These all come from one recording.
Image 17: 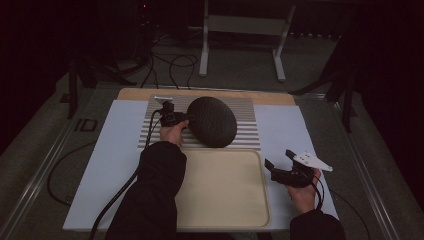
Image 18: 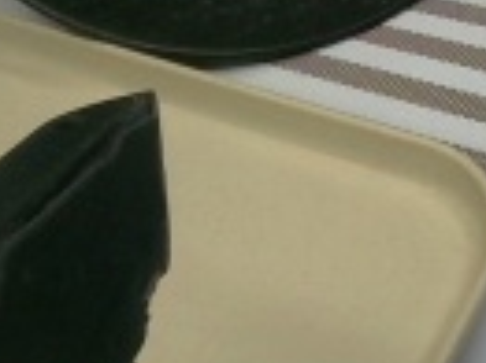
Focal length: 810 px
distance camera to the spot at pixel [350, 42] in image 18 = 27.6 centimetres.
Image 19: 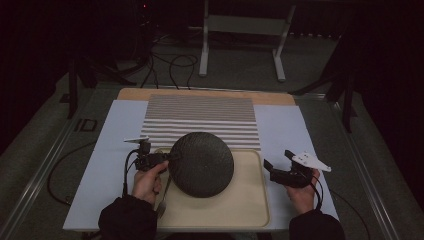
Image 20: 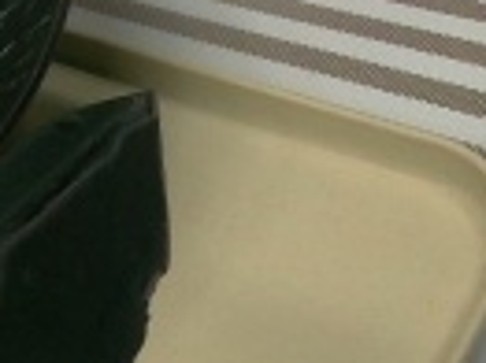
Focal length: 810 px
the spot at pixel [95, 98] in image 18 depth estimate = 28.0 centimetres.
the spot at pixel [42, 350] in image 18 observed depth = 7.5 centimetres.
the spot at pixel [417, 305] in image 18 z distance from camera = 19.3 centimetres.
